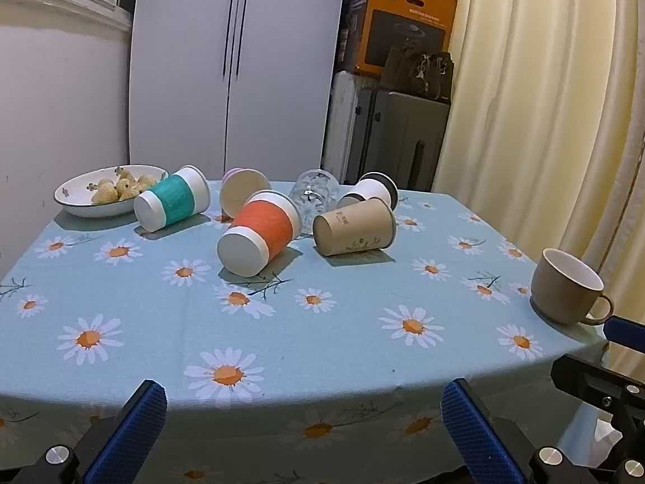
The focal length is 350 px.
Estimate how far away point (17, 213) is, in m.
0.625
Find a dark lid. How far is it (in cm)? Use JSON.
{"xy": [389, 185], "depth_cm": 51.1}
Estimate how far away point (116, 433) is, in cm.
7.7
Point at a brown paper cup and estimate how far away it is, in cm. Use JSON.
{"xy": [353, 234], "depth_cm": 40.3}
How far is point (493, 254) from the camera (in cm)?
50.9
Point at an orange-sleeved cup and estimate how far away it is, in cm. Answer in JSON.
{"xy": [258, 240], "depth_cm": 34.2}
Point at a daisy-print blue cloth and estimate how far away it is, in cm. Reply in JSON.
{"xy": [305, 328], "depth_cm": 31.1}
